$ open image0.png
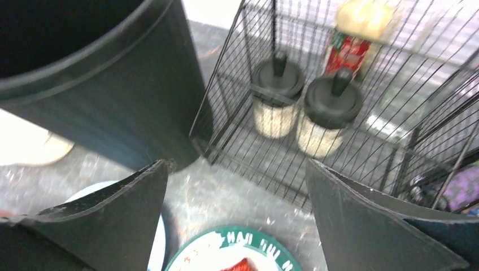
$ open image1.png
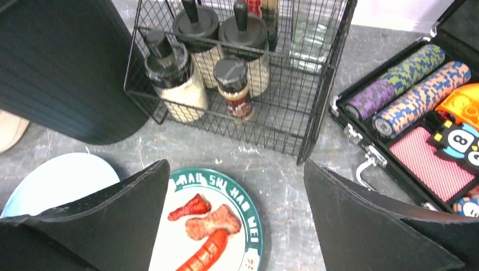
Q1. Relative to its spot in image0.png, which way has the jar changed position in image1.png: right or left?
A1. left

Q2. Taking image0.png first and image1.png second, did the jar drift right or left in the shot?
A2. left

